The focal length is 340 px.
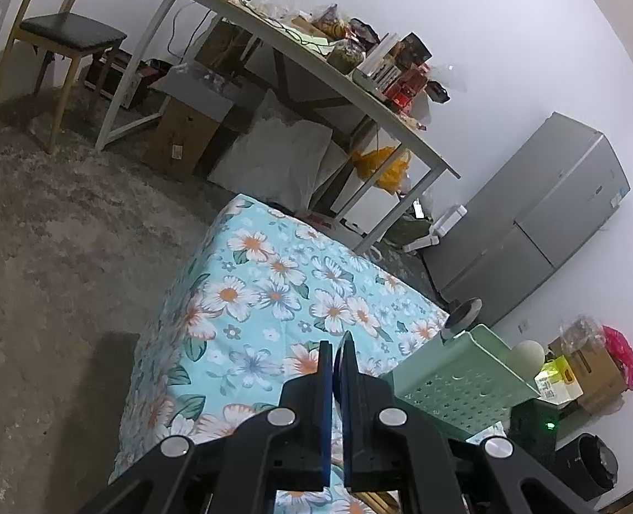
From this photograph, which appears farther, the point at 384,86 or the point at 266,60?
the point at 266,60

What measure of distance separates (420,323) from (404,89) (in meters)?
1.173

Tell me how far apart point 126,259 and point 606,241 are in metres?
2.828

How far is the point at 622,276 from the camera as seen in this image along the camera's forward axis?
1.597 meters

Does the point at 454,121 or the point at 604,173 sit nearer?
the point at 604,173

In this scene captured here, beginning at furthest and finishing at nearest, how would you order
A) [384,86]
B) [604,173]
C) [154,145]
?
[604,173], [384,86], [154,145]

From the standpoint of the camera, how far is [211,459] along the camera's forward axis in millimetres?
66

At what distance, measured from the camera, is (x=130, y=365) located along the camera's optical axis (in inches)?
27.11

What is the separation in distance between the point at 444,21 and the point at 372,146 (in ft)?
3.459

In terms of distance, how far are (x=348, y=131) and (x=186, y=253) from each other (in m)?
1.296

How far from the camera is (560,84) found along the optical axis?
1861 millimetres

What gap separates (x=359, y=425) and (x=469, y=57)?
2.515 m

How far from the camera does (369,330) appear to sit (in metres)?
0.463

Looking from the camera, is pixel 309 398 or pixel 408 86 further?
pixel 408 86

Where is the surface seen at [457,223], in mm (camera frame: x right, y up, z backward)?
(1058, 260, -2395)

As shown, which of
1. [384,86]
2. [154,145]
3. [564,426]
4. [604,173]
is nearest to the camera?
[154,145]

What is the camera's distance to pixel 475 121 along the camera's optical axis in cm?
212.7

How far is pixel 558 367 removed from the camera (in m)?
1.385

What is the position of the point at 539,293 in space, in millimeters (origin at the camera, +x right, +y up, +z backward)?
(1700, -270, -2193)

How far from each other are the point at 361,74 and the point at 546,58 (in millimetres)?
1815

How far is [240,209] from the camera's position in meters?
0.510

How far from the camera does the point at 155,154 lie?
122.5 centimetres

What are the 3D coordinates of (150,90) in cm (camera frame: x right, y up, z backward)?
(-92.3, 91.4, -154.7)
